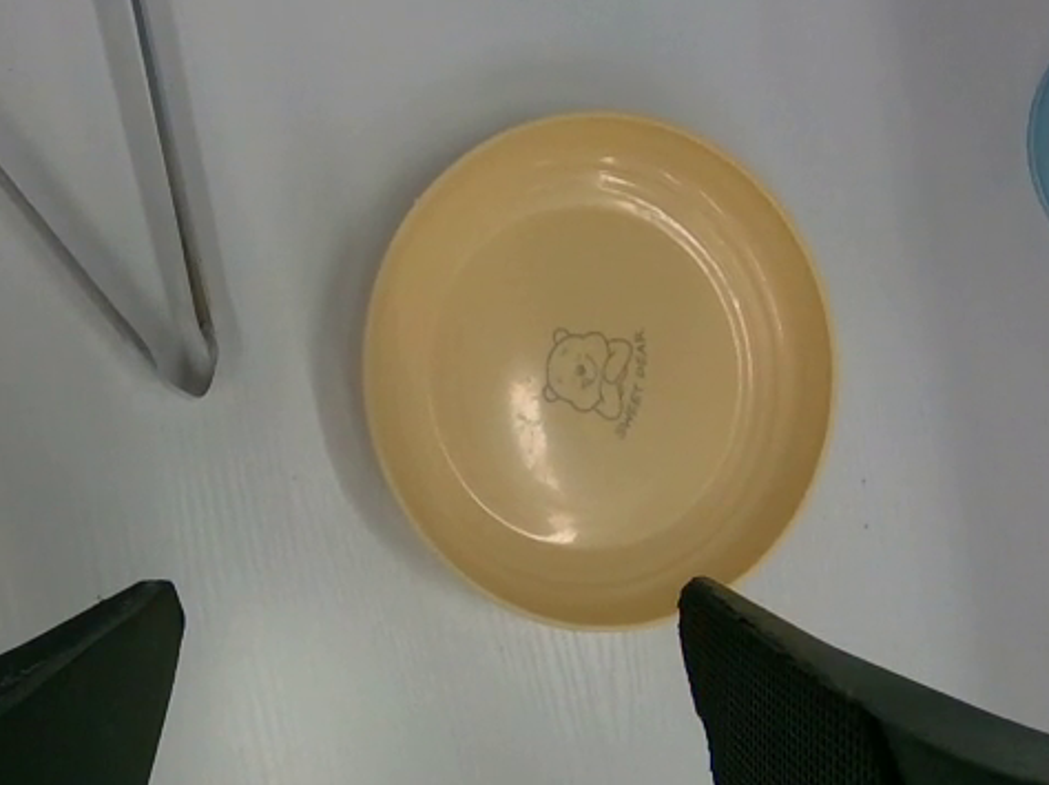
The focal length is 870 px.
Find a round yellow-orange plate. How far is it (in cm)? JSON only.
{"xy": [598, 370], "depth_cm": 35.2}
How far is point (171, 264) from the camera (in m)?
0.314
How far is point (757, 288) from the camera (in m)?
0.361
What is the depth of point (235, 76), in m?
0.317
